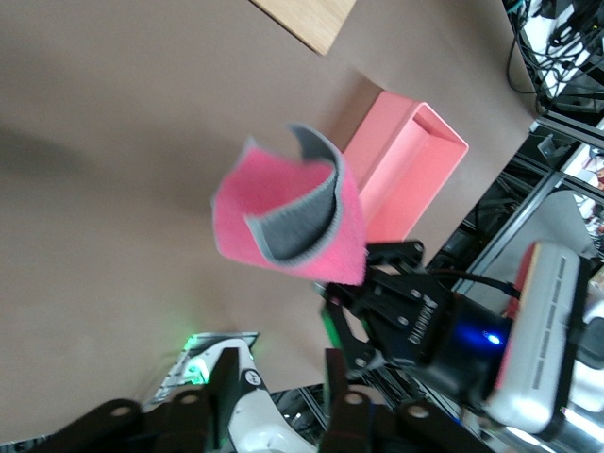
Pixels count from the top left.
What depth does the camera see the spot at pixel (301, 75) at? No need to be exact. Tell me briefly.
Roughly 59 centimeters from the viewpoint.
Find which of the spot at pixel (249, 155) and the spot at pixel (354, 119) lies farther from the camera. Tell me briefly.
It's the spot at pixel (354, 119).
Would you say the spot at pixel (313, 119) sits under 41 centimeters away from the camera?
Nope.
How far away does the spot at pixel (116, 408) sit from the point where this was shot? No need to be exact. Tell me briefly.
Roughly 11 centimeters.
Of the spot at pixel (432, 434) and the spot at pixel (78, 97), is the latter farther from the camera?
Yep.
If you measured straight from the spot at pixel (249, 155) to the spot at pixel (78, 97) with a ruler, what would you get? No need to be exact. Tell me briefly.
I get 32 centimeters.
